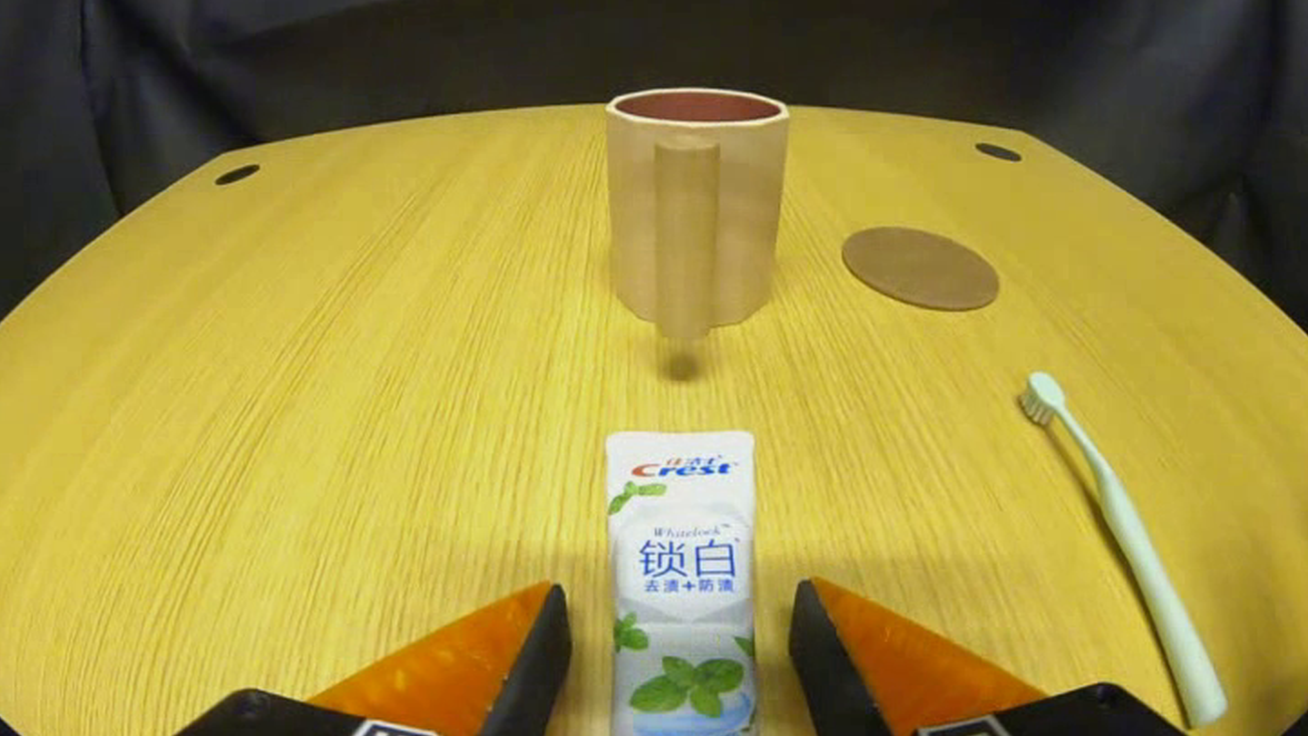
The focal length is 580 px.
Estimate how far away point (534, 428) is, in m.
0.20
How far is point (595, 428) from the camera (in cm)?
19.7
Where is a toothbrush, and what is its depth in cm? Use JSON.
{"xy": [1042, 399], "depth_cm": 19.7}
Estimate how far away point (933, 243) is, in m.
0.31
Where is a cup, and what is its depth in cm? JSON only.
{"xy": [695, 136], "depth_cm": 18.4}
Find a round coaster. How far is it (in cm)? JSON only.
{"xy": [920, 267], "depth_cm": 29.1}
